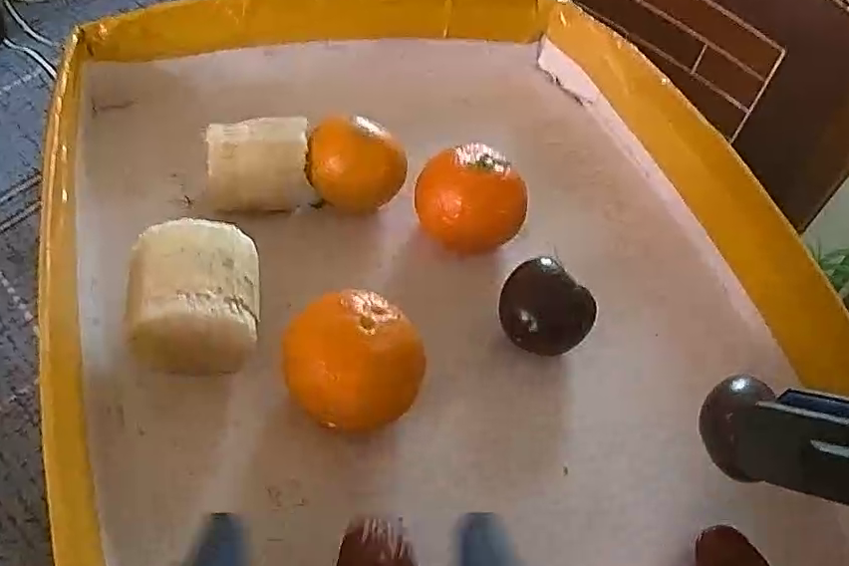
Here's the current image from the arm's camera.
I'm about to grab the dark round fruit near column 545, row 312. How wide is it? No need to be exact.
Probably around 3 cm.

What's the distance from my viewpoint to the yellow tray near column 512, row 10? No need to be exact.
Estimated at 25 cm.

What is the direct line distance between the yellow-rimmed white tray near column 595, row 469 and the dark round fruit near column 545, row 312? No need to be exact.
~5 cm

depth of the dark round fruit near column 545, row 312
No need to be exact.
It's roughly 17 cm from the lens.

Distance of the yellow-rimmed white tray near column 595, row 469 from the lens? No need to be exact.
Approximately 17 cm.

